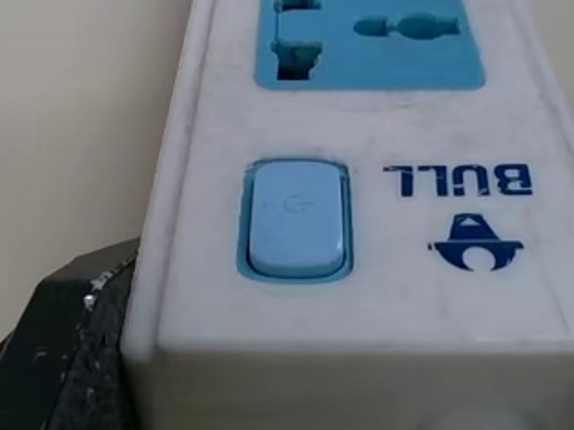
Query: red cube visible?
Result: no
Query: Straight-line distance, the point at (x=256, y=217) to the point at (x=481, y=361)? [mm] Number only.
Result: 30
Query: Give a pixel on the power strip, and its distance along the optical axis in mm. (Use "unknown" if it's out of view.)
Result: (x=383, y=130), 96 millimeters
